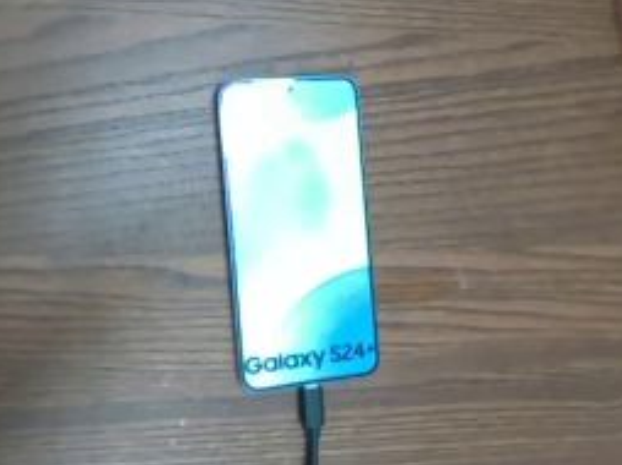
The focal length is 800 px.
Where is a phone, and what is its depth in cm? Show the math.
Position in the image: (302, 282)
Opposite edges: (285, 78), (310, 383)
Apparent span = √((310 − 285)² + (383 − 78)²) = 306 px
True span ≈ 15.7 cm
Distance = focal length × true span / apparent span = 800 × 15.7 / 306 = 41.0 cm
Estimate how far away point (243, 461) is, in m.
0.409
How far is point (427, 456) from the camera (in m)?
0.437
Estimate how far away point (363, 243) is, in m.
0.420
